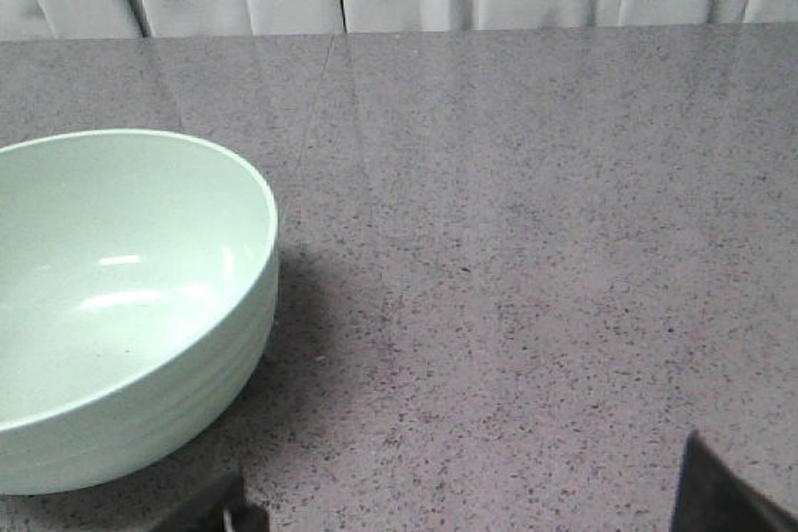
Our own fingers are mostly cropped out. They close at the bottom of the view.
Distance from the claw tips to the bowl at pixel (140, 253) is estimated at 33.8cm.
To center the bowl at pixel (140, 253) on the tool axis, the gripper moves 17.9cm left and 3.0cm down.
